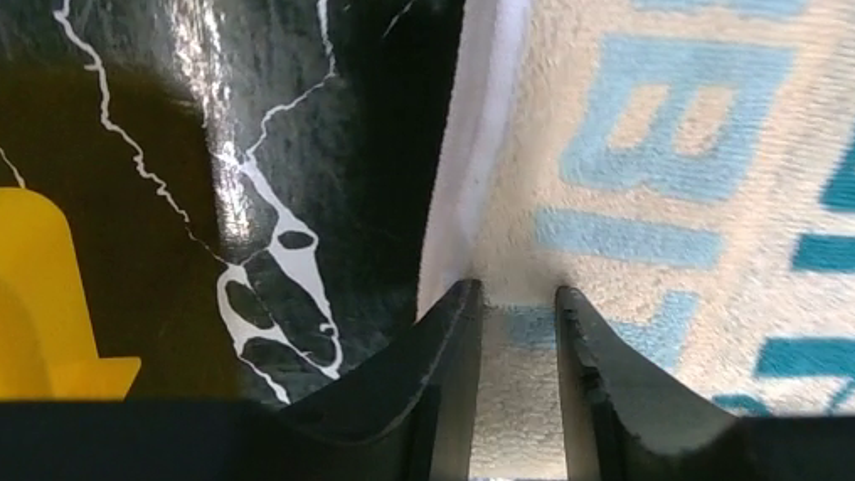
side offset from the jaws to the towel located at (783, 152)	Right 2.2 in
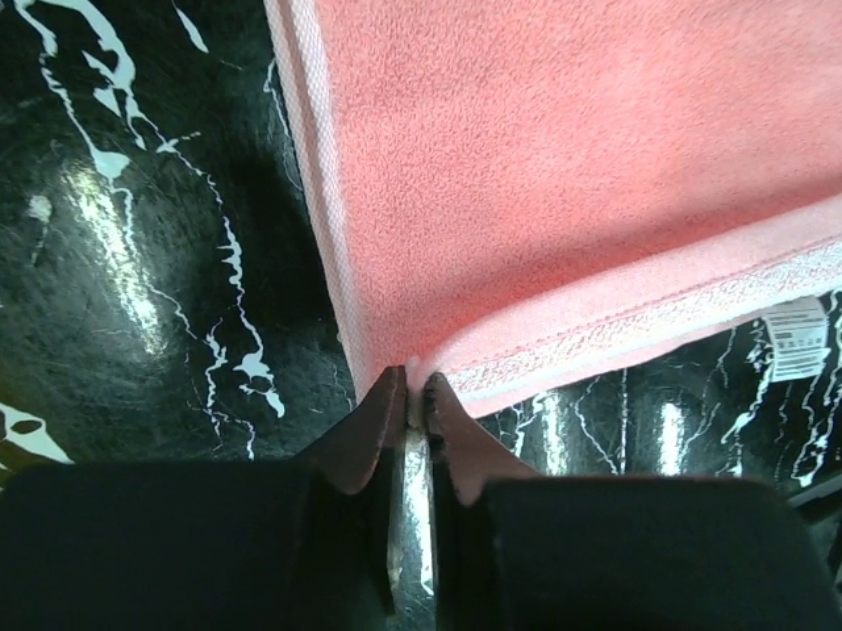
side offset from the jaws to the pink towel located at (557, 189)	Right 1.8 in
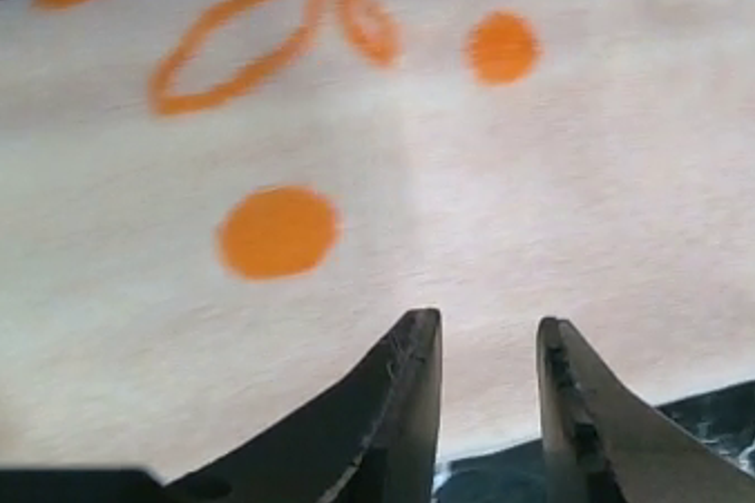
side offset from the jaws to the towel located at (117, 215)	Left 3.3 in
